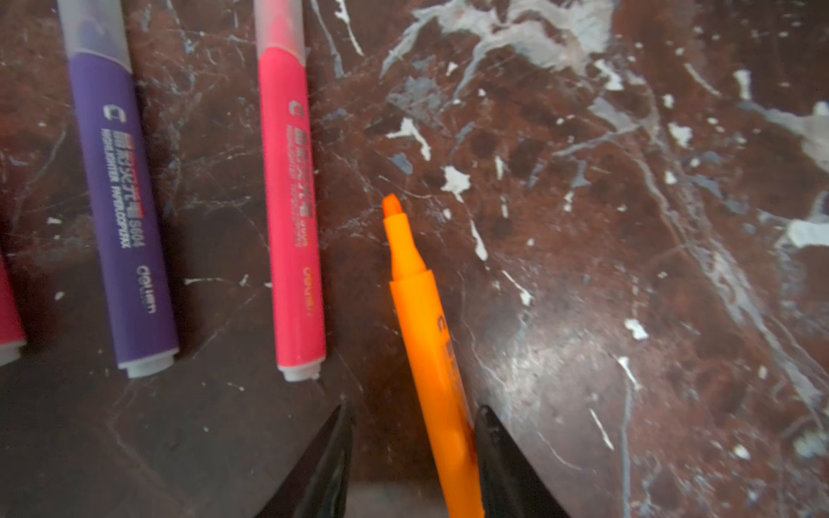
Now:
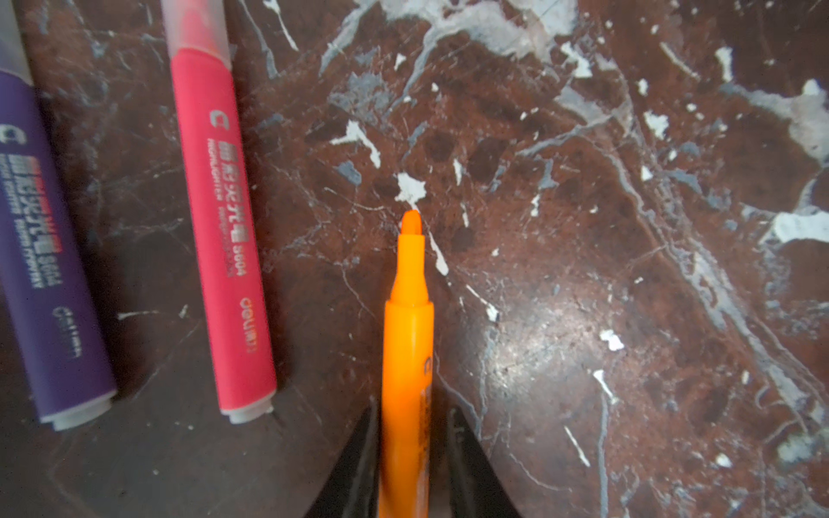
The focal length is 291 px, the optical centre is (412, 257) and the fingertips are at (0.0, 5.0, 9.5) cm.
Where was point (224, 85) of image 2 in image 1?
[300, 80]
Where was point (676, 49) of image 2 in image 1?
[699, 70]
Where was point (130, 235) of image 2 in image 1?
[202, 209]
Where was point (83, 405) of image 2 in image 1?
[153, 357]
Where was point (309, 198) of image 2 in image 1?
[364, 184]
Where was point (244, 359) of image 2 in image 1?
[303, 322]
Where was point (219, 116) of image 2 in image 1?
[296, 106]
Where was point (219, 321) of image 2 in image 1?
[284, 285]
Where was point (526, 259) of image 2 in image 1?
[558, 250]
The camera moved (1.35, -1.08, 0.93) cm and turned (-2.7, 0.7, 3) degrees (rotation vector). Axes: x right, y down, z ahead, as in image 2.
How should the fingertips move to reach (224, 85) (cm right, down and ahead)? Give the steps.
Match in image 1: (300, 80)
Lens distortion: small
Without the rotation = (300, 80) rotated by (2.7, -0.7, -3) degrees = (283, 66)
Shift in x = 283 − 224 = 59 px
Pixels from centre = 283 − 412 = -129 px
Depth = (focal length × move right − pixels from centre × move ahead) / shift = (291 × 1.35 − (-129) × 0.93) / 59 = (392.85 − (-119.97)) / 59 = 512.82 / 59 = 8.7 cm
Right of the camera ≈ -5.6 cm
Down from the camera ≈ -4.8 cm
Offset = (right, down, depth) − fingertips = (-5.6, -4.8, 8.7) − (0.0, 5.0, 9.5) = (-5.6, -9.8, -0.8) cm
Between the fingers? no
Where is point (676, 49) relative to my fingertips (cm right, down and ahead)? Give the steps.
Match in image 1: (699, 70)
Lens distortion: small
Without the rotation = (699, 70) rotated by (2.7, -0.7, -3) degrees = (691, 37)
Shift in x = 691 − 676 = 15 px
Pixels from centre = 691 − 412 = 279 px
Depth = (focal length × move right − pixels from centre × move ahead) / shift = (291 × 1.35 − 279 × 0.93) / 15 = (392.85 − 259.47) / 15 = 133.38 / 15 = 8.9 cm
Right of the camera ≈ 8.1 cm
Down from the camera ≈ -6.0 cm
Offset = (right, down, depth) − fingertips = (8.1, -6.0, 8.9) − (0.0, 5.0, 9.5) = (8.1, -11.0, -0.6) cm
Between the fingers? no
